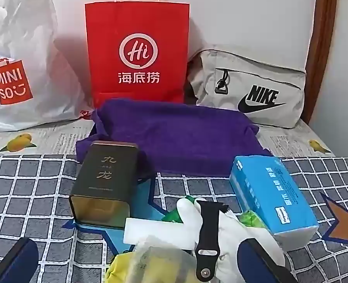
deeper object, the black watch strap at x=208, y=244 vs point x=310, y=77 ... point x=310, y=77
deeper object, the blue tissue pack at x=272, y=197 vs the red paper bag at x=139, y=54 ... red paper bag
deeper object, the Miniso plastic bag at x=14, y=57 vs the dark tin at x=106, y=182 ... Miniso plastic bag
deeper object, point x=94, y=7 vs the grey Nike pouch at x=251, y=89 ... grey Nike pouch at x=251, y=89
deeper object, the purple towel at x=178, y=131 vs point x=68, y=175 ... purple towel at x=178, y=131
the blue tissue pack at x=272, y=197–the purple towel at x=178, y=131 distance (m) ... 0.27
